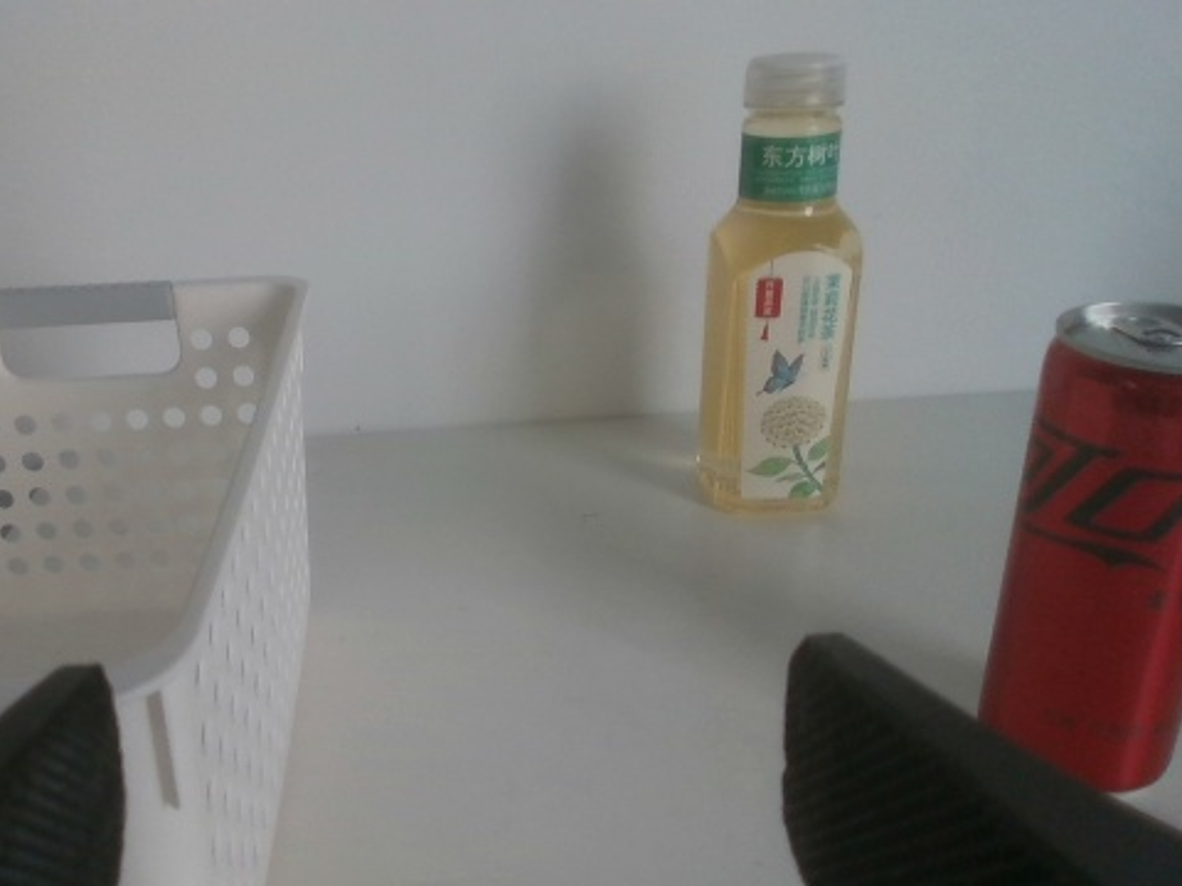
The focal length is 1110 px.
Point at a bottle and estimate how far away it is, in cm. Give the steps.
Location: (784, 242)
Endpoints: (768, 510), (798, 56)
Span in pixels = sqrt((798 - 768)^2 + (510 - 56)^2) = 455 px
Actual span: about 19.9 cm
Depth = focal length * actual span / span in pixels = 1110 * 19.9 / 455 = 48.5 cm
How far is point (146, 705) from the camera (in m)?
0.20
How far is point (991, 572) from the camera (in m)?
0.46
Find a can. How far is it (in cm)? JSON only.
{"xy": [1106, 586], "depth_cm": 32.1}
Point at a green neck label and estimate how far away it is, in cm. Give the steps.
Location: (789, 163)
Endpoints: (742, 167), (836, 167)
Span in pixels = 836 - 742 = 94 px
Actual span: about 3.7 cm
Depth = focal length * actual span / span in pixels = 1110 * 3.7 / 94 = 43.7 cm
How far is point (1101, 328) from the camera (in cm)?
31.7
